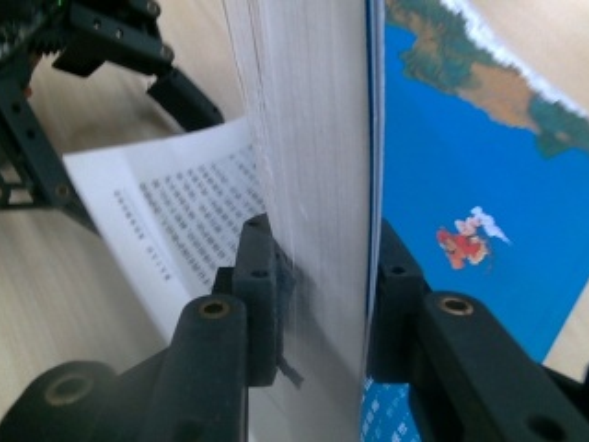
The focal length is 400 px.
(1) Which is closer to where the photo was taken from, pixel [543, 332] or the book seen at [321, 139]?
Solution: The book seen at [321, 139].
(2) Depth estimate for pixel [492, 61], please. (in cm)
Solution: 28 centimetres.
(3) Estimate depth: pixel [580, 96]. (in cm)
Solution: 28 centimetres.
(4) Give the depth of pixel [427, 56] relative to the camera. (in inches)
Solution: 11 inches.
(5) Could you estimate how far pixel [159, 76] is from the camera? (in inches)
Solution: 8 inches.
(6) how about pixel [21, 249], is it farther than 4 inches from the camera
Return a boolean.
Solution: True
